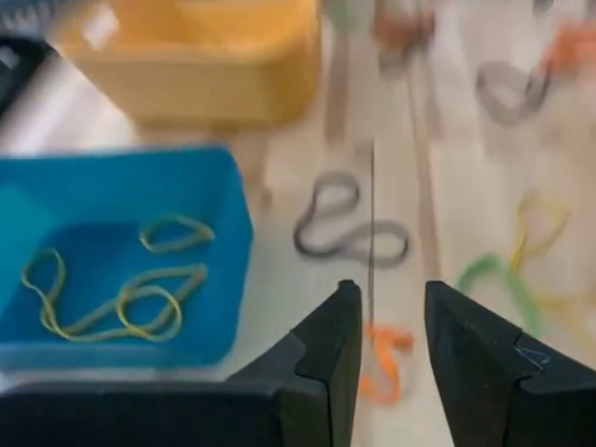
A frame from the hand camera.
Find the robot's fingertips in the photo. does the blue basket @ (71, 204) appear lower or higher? In the photo, the blue basket @ (71, 204) appears higher than the robot's fingertips.
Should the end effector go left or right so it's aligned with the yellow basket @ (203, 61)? To bring the tool in line with the yellow basket @ (203, 61), nudge it left.
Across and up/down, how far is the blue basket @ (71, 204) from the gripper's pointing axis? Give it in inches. The in-plane displacement from the gripper axis to the blue basket @ (71, 204) amounts to 8.6 inches left and 1.1 inches down.
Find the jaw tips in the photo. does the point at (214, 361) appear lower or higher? In the photo, the point at (214, 361) appears lower than the jaw tips.
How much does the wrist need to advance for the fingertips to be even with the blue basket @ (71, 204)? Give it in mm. The axial distance from the jaws to the blue basket @ (71, 204) is 180 millimeters.
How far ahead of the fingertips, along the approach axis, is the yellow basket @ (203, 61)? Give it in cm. For the fingertips to be even with the yellow basket @ (203, 61), the arm must advance 21.4 centimeters.
